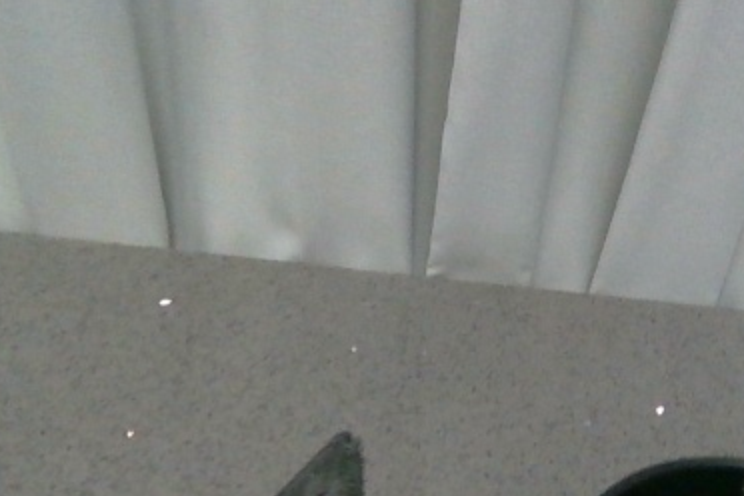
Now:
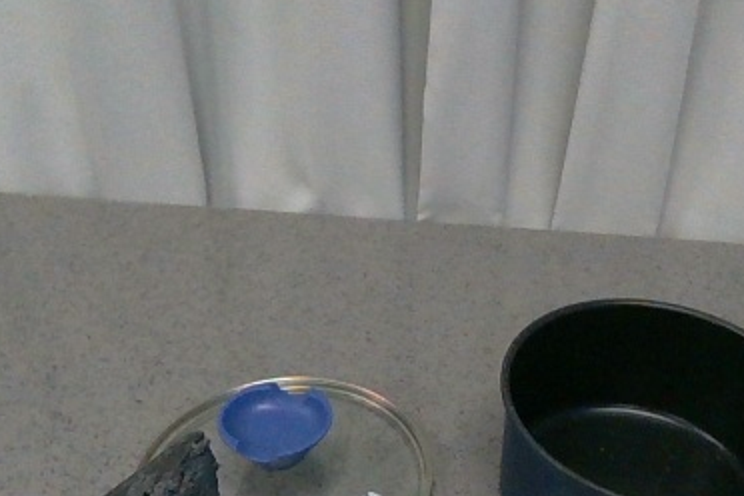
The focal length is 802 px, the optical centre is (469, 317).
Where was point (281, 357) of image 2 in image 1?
[248, 486]
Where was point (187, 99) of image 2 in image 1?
[143, 119]
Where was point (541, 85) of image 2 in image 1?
[591, 121]
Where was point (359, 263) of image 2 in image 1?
[354, 338]
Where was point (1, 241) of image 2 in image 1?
out of view
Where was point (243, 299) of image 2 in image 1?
[204, 390]
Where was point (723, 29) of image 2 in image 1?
out of view
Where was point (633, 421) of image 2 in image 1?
out of view
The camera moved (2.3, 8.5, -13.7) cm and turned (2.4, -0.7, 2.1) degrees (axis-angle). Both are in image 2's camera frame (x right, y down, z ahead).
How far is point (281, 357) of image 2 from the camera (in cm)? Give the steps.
In image 1: (248, 486)
Lens distortion: small
Corrected for the turn = (248, 486) rotated by (-2.4, 0.7, -2.1) degrees = (263, 529)
Parallax in y = 529 - 357 = 172 px
Pixels from centre = 529 - 317 = 212 px
Depth = (focal length * move down - pixels from centre * move ahead) / parallax = (802 * 8.5 - 212 * (-13.7)) / 172 = (6817 - (-2904.4)) / 172 = 9721.4 / 172 = 56.5 cm
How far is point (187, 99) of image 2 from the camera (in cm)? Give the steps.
In image 1: (143, 119)
Lens distortion: small
Corrected for the turn = (143, 119) rotated by (-2.4, 0.7, -2.1) degrees = (151, 167)
Parallax in y = 167 - 99 = 68 px
Pixels from centre = 167 - 317 = -150 px
Depth = (focal length * move down - pixels from centre * move ahead) / parallax = (802 * 8.5 - (-150) * (-13.7)) / 68 = (6817 - 2055) / 68 = 4762 / 68 = 70.0 cm
